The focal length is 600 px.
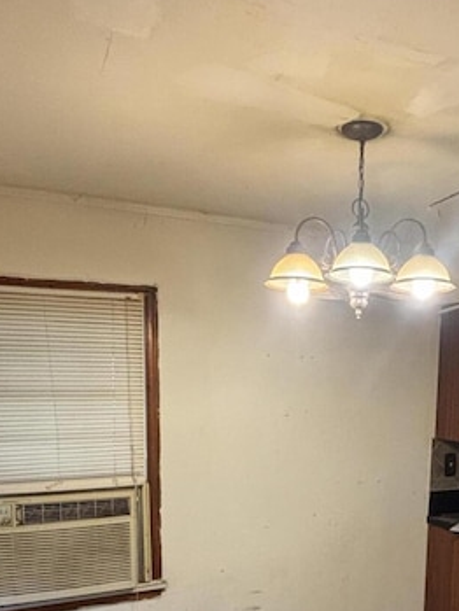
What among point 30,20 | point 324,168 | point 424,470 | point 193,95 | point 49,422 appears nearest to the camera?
point 30,20

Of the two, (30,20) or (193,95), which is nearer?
(30,20)

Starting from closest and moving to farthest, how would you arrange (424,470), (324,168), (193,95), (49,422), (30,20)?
1. (30,20)
2. (193,95)
3. (324,168)
4. (49,422)
5. (424,470)

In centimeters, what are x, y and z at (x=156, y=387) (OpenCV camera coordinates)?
(-32, 41, 290)

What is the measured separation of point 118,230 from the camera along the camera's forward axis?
2967 mm

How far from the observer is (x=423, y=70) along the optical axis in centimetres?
159

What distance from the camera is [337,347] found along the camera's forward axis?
126 inches

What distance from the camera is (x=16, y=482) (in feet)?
8.79

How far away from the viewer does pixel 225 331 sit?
3.05 m

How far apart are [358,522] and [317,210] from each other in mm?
1665

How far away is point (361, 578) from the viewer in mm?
3121

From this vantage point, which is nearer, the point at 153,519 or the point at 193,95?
the point at 193,95

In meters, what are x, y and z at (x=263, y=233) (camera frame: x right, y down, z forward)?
(0.20, -0.31, 3.17)

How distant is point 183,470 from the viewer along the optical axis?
2.92m

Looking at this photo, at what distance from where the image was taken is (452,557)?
3.03 meters

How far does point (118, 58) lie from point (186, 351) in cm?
150

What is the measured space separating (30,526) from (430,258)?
6.68ft

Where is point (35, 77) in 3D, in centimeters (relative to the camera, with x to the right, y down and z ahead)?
(-47, -55, 189)

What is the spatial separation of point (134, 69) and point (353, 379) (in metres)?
1.95

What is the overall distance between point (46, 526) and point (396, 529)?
1866 mm

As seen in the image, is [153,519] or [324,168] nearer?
[324,168]

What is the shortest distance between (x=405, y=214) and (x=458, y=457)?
152 centimetres

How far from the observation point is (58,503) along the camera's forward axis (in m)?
2.74
